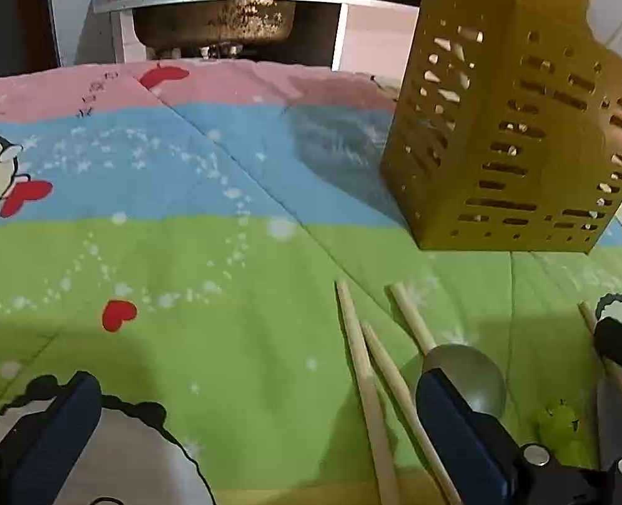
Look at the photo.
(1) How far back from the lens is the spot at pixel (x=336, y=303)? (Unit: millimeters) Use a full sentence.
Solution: The range from the camera to the spot at pixel (x=336, y=303) is 157 millimeters.
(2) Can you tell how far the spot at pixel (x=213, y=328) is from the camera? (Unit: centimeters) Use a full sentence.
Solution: The spot at pixel (x=213, y=328) has a depth from the camera of 13.9 centimeters.
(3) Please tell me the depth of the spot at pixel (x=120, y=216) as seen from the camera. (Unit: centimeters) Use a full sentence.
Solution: The spot at pixel (x=120, y=216) is at a depth of 16.7 centimeters.
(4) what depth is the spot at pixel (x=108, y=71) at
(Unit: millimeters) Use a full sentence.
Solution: Measured from the camera, the spot at pixel (x=108, y=71) is 279 millimeters away.
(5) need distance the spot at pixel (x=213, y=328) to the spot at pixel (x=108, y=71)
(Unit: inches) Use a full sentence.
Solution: Between the spot at pixel (x=213, y=328) and the spot at pixel (x=108, y=71), the distance is 10.8 inches.
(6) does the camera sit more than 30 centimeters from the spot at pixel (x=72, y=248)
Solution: No.
